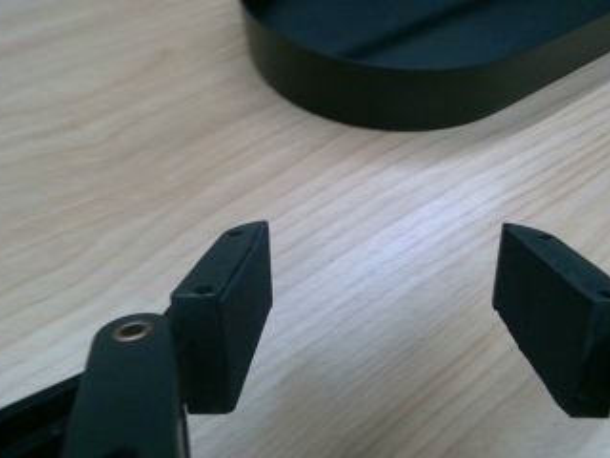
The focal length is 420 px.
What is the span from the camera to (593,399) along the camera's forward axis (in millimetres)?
65

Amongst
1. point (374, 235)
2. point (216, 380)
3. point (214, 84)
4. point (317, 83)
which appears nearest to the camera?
point (216, 380)

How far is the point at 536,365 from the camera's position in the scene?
0.254ft

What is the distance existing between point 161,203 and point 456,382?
0.119 m

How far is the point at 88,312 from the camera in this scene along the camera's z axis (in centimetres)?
13.7

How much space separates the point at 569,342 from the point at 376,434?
0.202 feet

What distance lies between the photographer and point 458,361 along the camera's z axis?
0.118 metres

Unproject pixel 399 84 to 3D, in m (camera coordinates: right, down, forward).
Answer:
(0.036, -0.054, 0.153)

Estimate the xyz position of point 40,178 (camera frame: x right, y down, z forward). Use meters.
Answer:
(-0.102, -0.020, 0.170)

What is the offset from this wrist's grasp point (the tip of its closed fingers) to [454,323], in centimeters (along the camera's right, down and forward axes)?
(2.6, 2.2, 1.3)

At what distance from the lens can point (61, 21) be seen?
234 millimetres

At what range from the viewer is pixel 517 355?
0.117 meters

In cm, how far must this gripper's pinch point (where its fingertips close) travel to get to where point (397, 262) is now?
2.8

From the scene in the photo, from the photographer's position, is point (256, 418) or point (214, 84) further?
point (214, 84)

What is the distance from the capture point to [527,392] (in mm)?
111

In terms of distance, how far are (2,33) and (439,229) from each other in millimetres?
243

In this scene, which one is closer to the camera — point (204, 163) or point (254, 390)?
point (254, 390)

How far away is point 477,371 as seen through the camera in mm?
116

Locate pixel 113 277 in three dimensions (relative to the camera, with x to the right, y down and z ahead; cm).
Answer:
(-6.3, 1.6, 14.3)

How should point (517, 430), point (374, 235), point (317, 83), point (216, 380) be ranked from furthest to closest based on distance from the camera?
1. point (317, 83)
2. point (374, 235)
3. point (517, 430)
4. point (216, 380)

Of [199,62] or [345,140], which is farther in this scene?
[199,62]

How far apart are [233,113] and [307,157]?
0.042 m

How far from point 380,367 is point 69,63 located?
0.669ft

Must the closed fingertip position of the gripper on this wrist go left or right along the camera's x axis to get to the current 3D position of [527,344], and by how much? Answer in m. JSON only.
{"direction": "right", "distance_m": 0.025}

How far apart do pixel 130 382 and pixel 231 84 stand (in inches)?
6.41

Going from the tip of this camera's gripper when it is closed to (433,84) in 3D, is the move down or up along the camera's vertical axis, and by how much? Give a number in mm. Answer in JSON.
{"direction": "up", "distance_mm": 62}

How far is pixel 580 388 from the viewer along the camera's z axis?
0.065 meters
